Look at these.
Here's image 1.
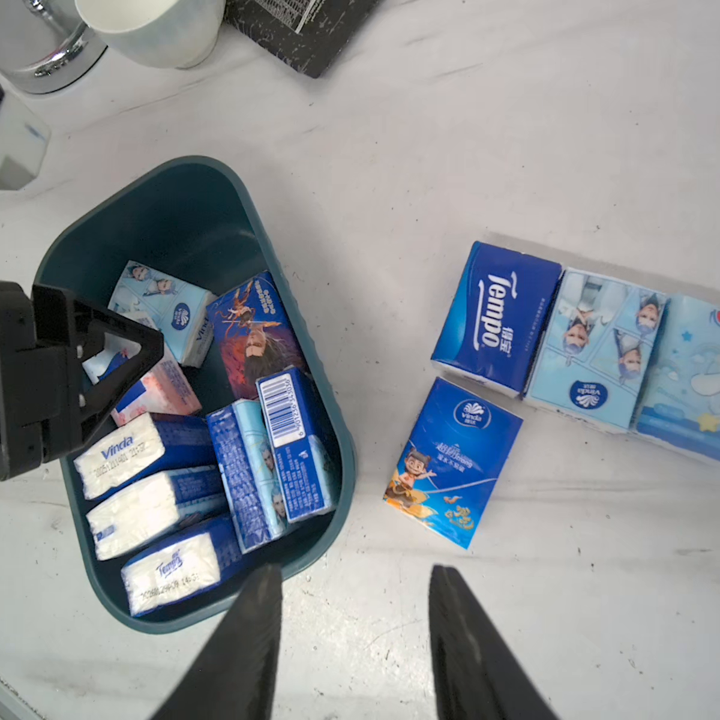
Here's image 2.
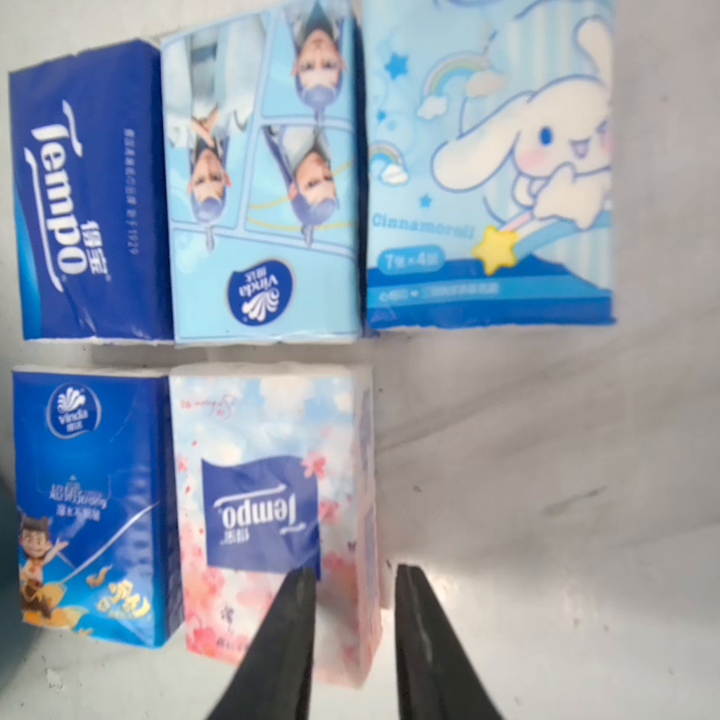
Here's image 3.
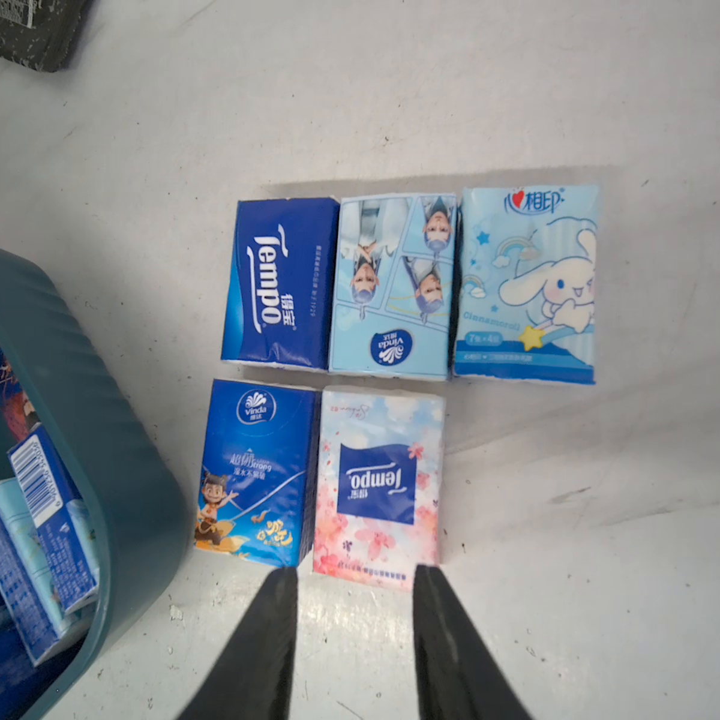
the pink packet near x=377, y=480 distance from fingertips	7.3 centimetres
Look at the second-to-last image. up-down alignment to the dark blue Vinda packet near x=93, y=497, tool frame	0.4 centimetres up
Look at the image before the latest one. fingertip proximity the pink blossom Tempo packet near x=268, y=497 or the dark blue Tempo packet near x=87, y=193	the pink blossom Tempo packet
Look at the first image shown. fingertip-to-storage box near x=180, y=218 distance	27.6 centimetres
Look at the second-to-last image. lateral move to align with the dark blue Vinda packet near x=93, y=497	7.4 centimetres to the left
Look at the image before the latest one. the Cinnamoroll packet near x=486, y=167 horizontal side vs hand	right
